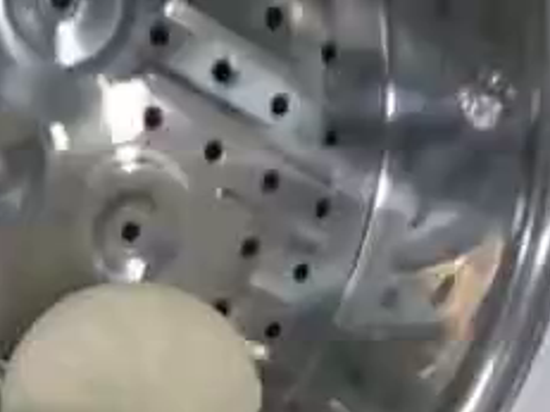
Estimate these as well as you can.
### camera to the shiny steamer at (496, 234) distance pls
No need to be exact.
24 centimeters, roughly.

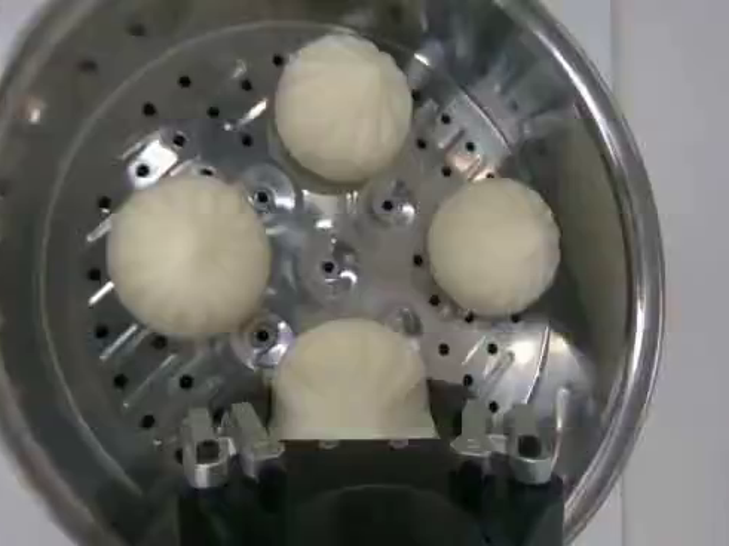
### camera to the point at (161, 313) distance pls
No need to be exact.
20 centimeters, roughly.

